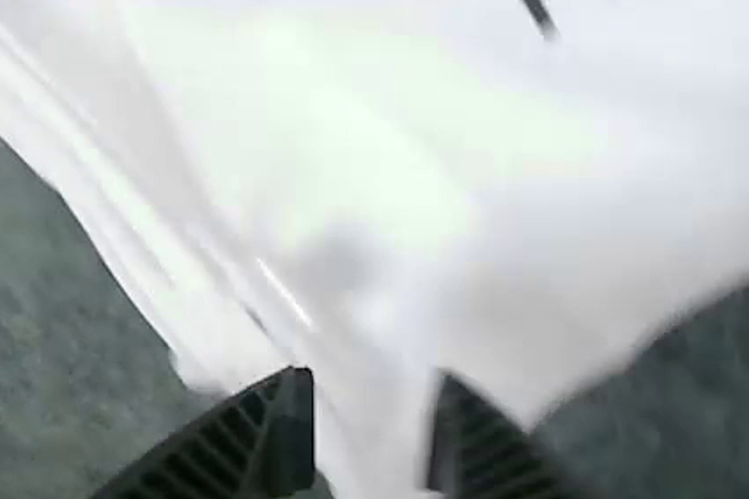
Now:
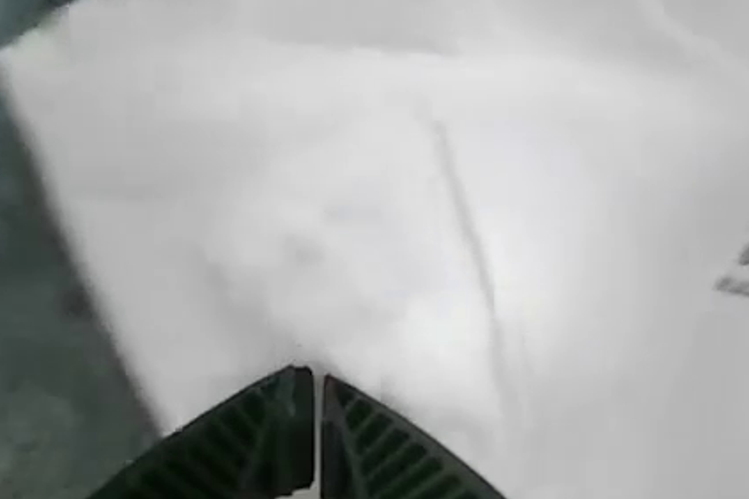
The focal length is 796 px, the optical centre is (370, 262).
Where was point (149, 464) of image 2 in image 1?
on the gripper
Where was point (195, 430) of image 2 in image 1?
on the gripper
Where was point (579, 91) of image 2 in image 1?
out of view
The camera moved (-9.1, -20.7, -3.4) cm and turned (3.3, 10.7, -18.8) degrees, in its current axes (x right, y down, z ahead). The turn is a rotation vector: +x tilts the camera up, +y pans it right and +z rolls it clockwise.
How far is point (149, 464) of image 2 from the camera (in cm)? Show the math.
In image 1: it moves with the camera, so can't triangulate
Estimated depth ≈ 10.3 cm
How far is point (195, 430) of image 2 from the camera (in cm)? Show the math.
In image 1: it moves with the camera, so can't triangulate
Estimated depth ≈ 11.1 cm
